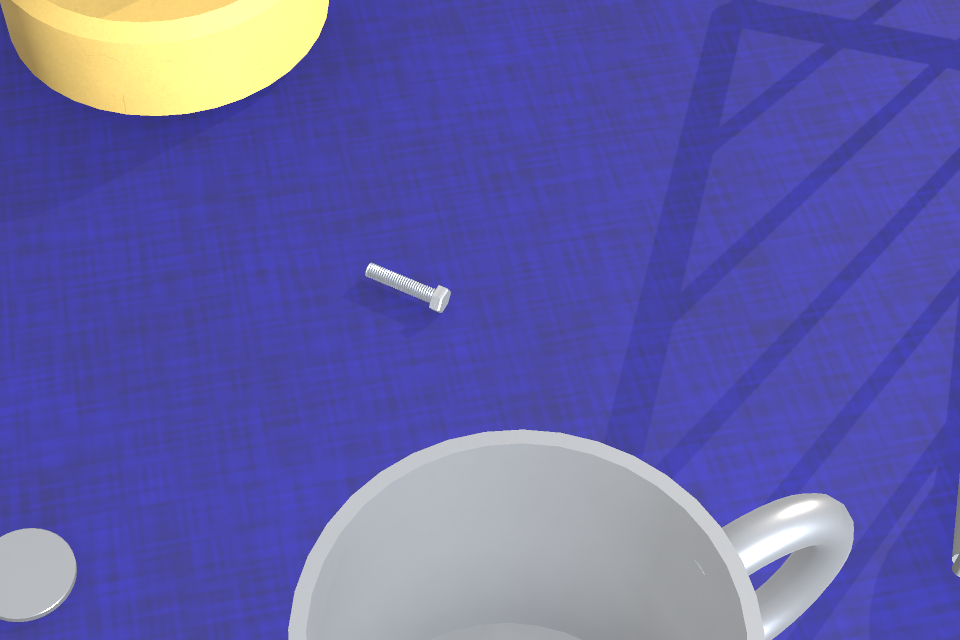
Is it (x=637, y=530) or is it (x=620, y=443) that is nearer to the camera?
(x=637, y=530)

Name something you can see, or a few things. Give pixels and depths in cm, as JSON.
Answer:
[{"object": "bolt", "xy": [410, 287], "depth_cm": 40.4}]

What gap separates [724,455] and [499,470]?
0.101 meters

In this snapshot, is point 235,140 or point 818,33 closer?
point 235,140

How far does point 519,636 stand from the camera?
348mm

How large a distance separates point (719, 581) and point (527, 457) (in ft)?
0.136

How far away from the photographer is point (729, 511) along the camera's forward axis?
37.2 centimetres

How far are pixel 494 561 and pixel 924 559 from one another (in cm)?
10.8

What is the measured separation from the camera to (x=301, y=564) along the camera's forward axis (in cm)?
36.2

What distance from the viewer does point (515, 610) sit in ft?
1.131

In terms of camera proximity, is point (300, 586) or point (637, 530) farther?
point (637, 530)

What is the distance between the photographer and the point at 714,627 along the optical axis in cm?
29.1

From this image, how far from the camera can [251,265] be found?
0.412m

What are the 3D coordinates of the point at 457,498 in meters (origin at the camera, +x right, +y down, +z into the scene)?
(-0.004, 0.034, 0.302)

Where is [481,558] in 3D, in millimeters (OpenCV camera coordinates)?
(0, 49, 324)

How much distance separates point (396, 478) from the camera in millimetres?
285

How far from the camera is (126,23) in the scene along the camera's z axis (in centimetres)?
41.5

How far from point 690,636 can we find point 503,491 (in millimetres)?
46
